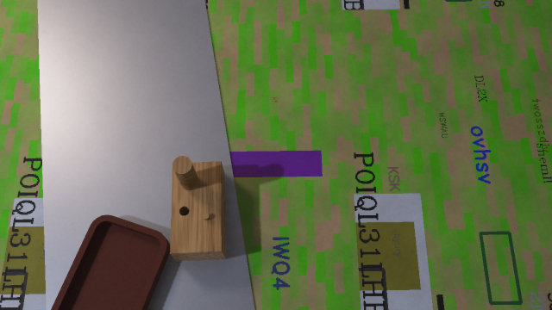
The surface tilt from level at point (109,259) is 0 degrees.
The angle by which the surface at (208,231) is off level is 0 degrees.
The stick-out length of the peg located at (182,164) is 2 inches.
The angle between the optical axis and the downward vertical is 22 degrees.
